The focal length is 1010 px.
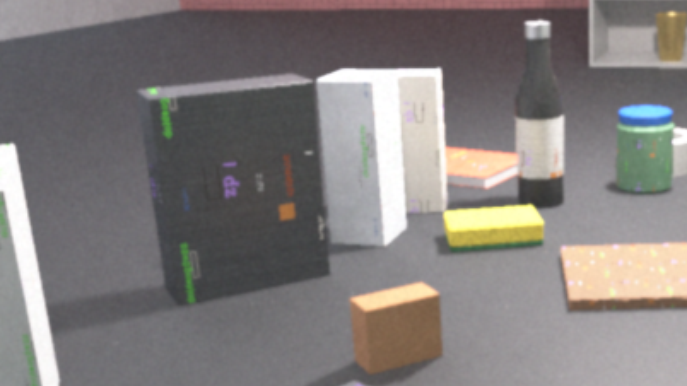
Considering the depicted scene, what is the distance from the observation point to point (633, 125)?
1281mm

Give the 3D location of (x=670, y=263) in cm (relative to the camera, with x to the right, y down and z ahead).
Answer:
(33.6, 7.2, 100.4)

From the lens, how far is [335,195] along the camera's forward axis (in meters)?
1.178

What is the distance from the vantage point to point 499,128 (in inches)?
69.58

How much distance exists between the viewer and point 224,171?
40.35 inches

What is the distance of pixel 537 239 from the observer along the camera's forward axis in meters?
1.127

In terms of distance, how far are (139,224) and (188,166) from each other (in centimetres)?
35.1

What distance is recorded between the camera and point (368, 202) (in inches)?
45.85

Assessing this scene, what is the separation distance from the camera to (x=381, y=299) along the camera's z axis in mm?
846

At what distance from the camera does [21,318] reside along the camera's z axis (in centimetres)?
71.8

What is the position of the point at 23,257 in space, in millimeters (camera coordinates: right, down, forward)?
(-222, 46, 750)
